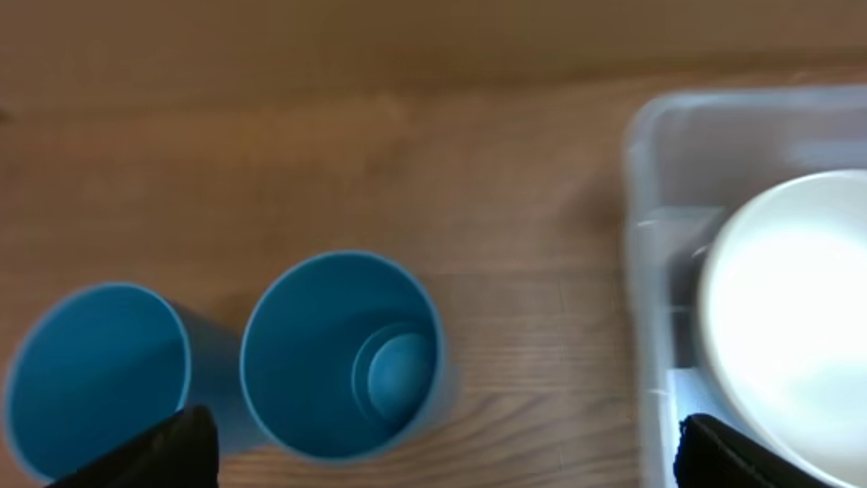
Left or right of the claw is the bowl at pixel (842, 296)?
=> right
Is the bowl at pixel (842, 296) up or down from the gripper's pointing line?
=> down
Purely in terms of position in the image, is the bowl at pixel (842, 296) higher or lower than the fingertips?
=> higher
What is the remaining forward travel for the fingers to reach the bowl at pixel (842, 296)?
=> 7.5 inches
